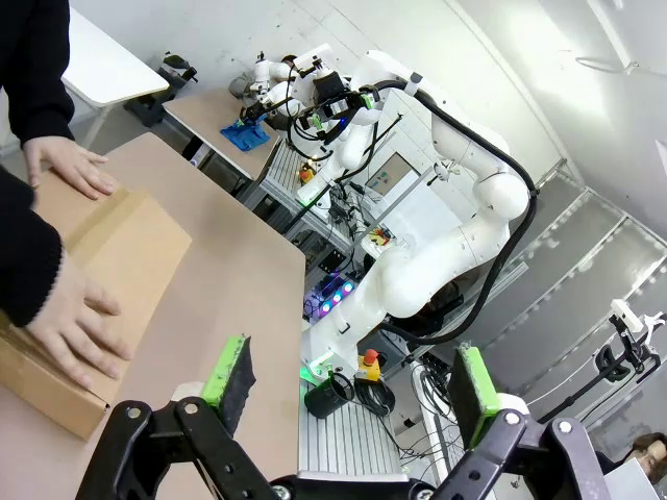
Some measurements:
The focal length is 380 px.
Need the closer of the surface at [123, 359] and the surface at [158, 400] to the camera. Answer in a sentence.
The surface at [123, 359] is in front.

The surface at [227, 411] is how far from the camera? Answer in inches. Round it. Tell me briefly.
Close to 4 in.

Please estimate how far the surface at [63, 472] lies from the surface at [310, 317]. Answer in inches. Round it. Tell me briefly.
Roughly 27 in.

